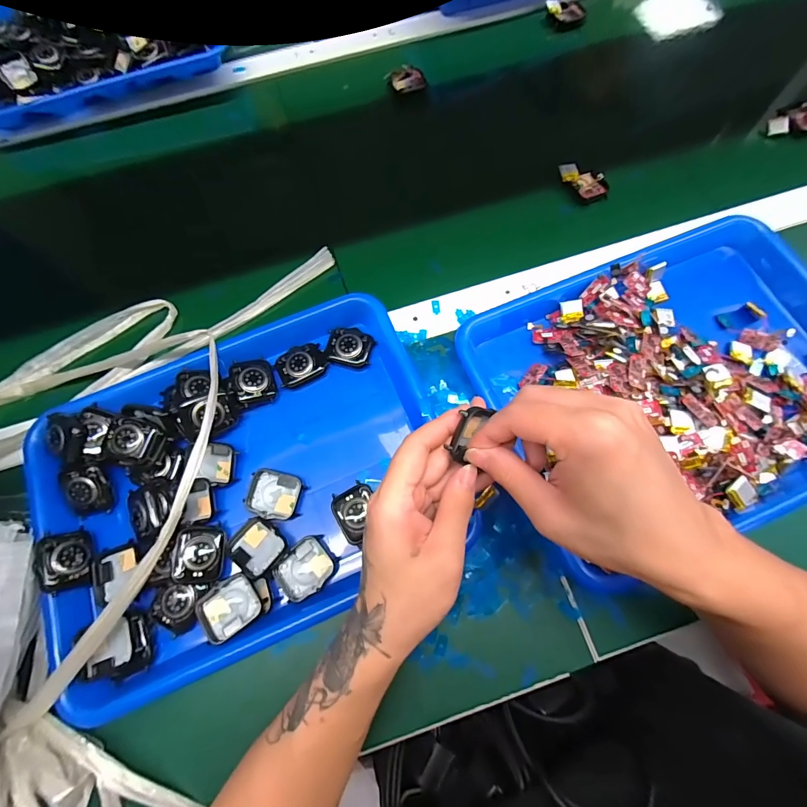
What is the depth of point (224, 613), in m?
0.296
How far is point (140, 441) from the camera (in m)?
0.328
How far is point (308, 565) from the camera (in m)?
0.313
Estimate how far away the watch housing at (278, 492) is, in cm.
33.5
